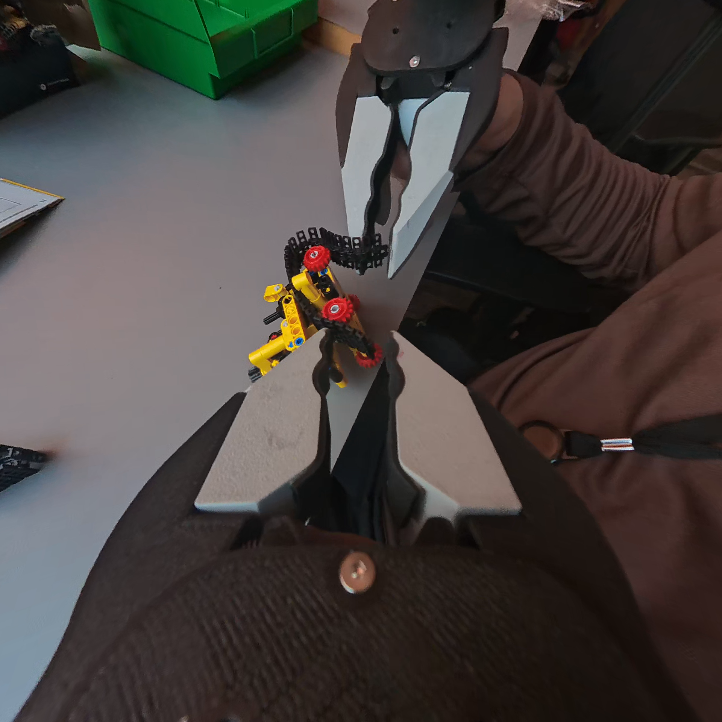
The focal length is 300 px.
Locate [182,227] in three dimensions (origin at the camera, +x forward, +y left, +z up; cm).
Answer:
(25.0, 14.7, 11.0)

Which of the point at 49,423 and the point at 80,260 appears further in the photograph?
the point at 80,260

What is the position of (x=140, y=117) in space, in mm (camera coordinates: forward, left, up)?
(297, 216, 238)

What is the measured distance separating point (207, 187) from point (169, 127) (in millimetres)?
92

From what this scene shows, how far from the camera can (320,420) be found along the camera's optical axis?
84 millimetres

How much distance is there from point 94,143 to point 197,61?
0.423 ft

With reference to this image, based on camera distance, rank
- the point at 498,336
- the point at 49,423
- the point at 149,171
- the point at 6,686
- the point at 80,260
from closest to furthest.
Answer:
the point at 6,686, the point at 49,423, the point at 80,260, the point at 149,171, the point at 498,336

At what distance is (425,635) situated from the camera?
43 mm

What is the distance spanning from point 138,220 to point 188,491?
0.270 m

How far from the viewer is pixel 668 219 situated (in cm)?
29.3

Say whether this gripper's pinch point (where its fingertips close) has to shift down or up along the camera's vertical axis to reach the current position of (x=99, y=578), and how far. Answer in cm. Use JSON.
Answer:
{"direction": "down", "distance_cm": 5.3}

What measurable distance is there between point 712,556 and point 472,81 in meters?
0.262

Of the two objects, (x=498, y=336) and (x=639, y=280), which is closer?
(x=639, y=280)

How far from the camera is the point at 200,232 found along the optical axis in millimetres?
251

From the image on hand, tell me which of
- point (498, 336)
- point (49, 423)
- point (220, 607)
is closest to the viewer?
point (220, 607)

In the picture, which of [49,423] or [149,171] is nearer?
[49,423]

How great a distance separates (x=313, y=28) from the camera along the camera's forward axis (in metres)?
0.407

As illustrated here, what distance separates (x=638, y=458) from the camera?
17.8 centimetres

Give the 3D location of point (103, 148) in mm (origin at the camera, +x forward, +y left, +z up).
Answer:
(272, 231, 191)

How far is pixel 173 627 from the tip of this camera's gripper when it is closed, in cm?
12.4

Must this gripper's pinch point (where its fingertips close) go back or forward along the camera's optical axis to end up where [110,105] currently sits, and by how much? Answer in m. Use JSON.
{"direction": "forward", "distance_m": 0.145}

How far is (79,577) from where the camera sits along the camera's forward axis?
150 mm

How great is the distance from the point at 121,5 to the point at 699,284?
544 mm

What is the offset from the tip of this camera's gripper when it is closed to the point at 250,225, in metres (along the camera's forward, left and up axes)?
(0.111, 0.096, 0.103)

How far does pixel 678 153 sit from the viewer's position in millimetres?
618

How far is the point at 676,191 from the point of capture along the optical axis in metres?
0.295

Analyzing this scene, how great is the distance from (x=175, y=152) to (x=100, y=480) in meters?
0.288
